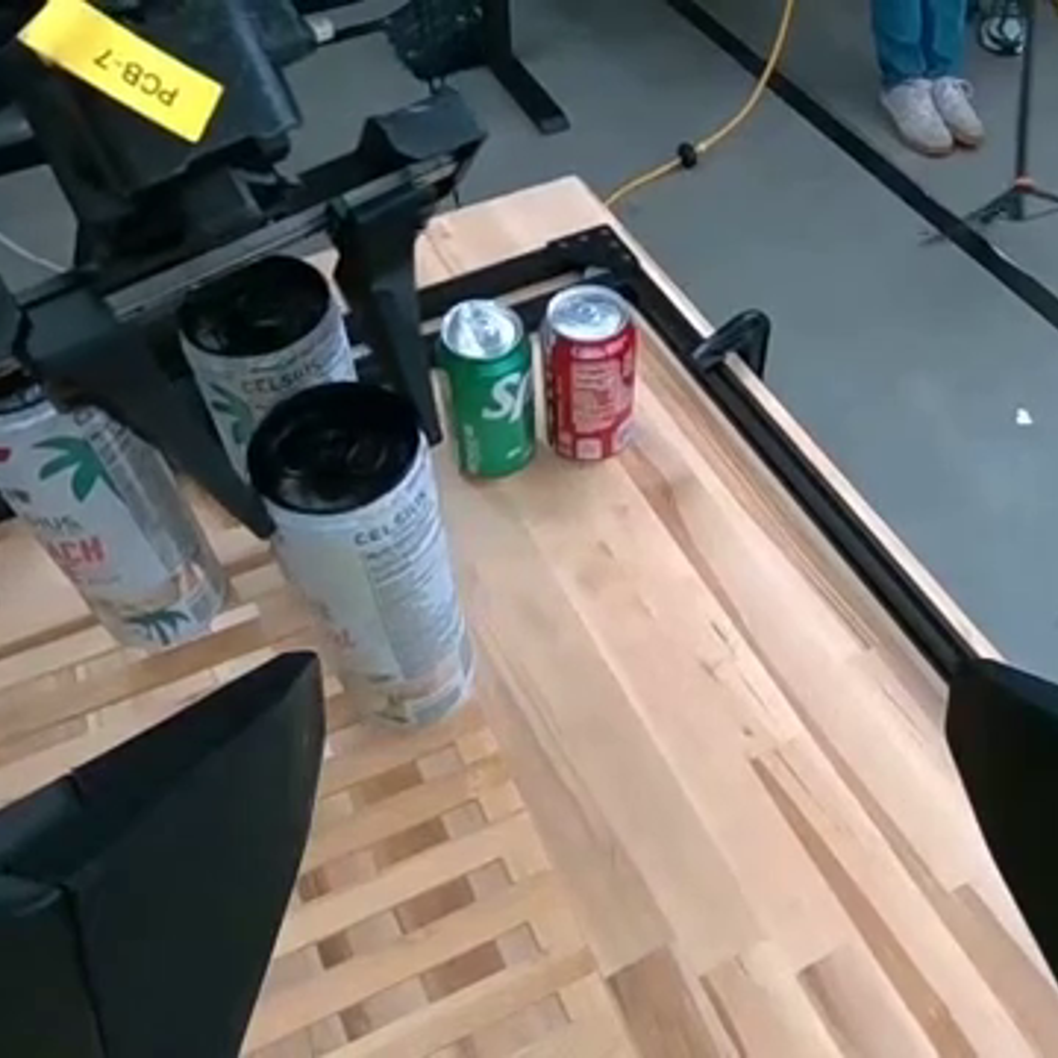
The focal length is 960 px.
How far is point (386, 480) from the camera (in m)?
0.295
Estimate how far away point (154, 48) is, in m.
0.221
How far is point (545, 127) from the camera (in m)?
2.487
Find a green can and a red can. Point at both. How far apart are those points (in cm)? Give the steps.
Green can: pixel (480, 383), depth: about 62.8 cm
Red can: pixel (589, 368), depth: about 63.7 cm
Offset in the image plane: about 7.3 cm
Depth offset = 63.7 - 62.8 = 0.9 cm
Straight-line distance = sqrt(offset in the image plane^2 + depth offset^2) = sqrt(7.3^2 + 0.9^2) = 7.4 cm
